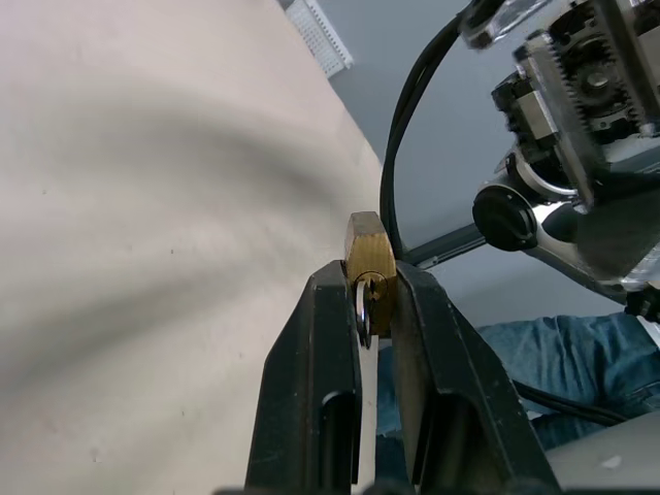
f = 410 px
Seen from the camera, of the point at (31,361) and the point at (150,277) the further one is the point at (150,277).
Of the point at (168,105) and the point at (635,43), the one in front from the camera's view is the point at (635,43).
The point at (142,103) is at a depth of 21.4cm.
